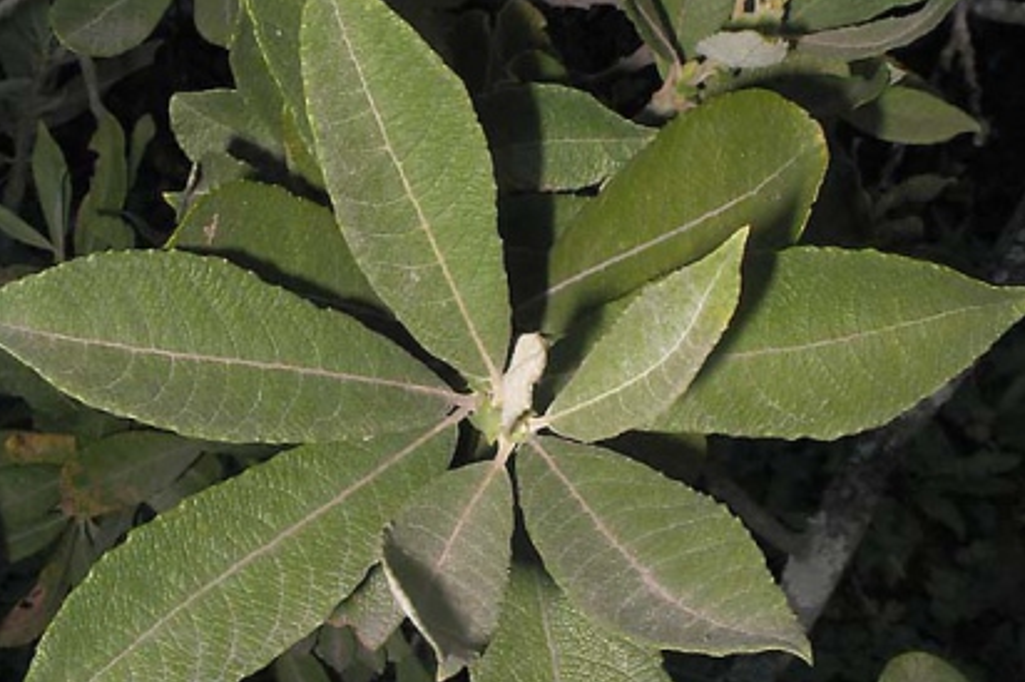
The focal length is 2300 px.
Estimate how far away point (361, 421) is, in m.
0.41
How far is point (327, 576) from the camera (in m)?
0.40
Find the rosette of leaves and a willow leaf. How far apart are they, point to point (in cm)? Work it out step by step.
Rosette of leaves: at (463, 399), depth: about 41.9 cm
Willow leaf: at (205, 352), depth: about 39.1 cm
Offset in the image plane: about 4.5 cm
Depth offset = 41.9 - 39.1 = 2.8 cm
Distance = sqrt(offset in the image plane^2 + depth offset^2) = sqrt(4.5^2 + 2.8^2) = 5.3 cm
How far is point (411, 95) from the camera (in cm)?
38.7
